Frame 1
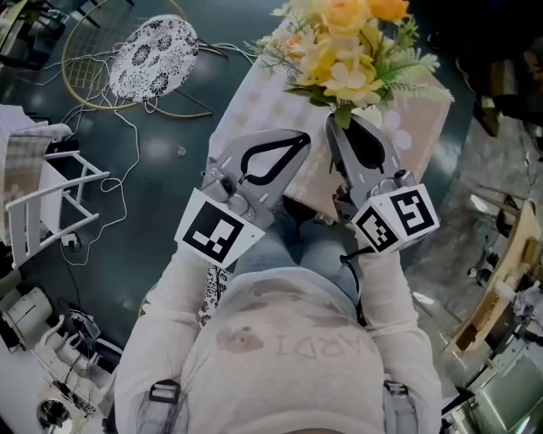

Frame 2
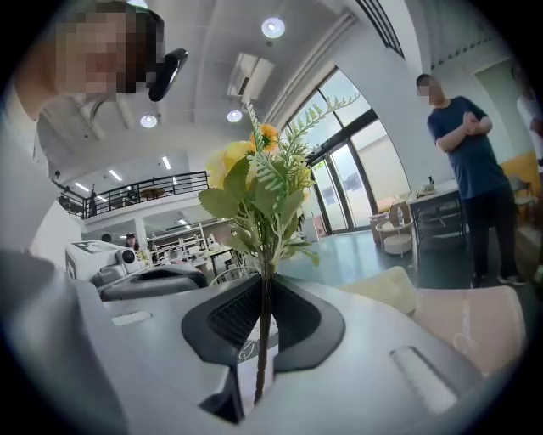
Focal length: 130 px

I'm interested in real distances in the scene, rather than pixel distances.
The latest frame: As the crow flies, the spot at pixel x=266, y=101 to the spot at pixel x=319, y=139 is 2.6 m.
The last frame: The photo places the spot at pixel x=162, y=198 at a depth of 3.5 m.
